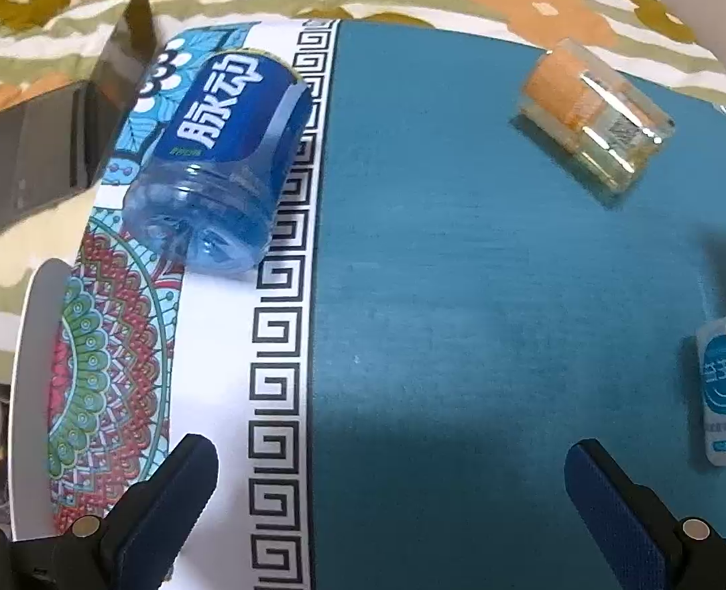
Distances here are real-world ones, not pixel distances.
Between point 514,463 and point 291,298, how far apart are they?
0.400 ft

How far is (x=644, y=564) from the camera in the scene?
0.054 metres

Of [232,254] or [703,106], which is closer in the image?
[232,254]

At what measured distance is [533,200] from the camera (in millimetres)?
204

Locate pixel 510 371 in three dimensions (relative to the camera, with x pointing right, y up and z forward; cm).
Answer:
(6.5, -3.4, 17.4)

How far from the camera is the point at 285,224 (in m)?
0.193

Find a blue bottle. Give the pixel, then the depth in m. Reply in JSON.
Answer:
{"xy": [225, 155], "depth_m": 0.138}

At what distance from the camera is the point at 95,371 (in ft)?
0.530

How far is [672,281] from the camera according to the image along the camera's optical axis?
0.191m

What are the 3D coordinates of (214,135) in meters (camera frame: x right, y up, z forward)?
(-0.055, 0.059, 0.138)

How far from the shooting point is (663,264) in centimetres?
19.5

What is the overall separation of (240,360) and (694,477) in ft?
0.796

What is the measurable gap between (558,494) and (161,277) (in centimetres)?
21.1

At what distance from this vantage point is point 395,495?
155 millimetres

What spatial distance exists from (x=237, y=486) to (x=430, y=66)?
258mm

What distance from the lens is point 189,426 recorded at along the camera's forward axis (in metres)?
0.161

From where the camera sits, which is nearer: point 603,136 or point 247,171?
point 247,171

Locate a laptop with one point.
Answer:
(54,139)

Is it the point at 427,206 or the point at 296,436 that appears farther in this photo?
the point at 427,206
